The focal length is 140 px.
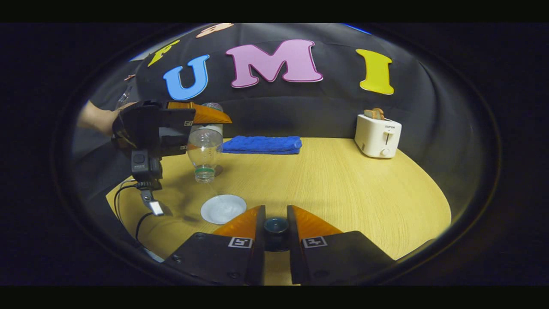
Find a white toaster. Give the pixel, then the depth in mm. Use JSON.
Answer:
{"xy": [377, 135], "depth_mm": 365}

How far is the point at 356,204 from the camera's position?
0.263m

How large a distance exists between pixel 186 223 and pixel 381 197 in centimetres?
46.5

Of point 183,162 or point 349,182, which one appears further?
point 183,162

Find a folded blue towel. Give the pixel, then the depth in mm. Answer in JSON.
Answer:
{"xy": [262, 144], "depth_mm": 588}

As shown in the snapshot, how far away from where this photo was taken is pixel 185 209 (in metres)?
0.295

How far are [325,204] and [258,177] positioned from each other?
0.679ft

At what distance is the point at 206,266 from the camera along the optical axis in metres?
0.046

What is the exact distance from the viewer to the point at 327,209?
10.60 inches

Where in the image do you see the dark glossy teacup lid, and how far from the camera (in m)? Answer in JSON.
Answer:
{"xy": [275, 225], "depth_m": 0.114}

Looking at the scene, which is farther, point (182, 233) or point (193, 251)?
point (182, 233)

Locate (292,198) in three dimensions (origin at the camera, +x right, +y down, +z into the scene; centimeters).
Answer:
(4.8, 7.9, 31.3)

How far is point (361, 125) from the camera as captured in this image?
1.533ft

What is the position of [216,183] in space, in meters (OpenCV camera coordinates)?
(-0.164, 0.050, 0.399)

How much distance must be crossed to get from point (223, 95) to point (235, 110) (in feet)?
0.348

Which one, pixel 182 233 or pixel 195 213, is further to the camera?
pixel 195 213

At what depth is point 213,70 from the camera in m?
0.458

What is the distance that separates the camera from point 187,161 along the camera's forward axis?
570 millimetres

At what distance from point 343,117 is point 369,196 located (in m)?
0.447

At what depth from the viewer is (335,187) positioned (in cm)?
33.0
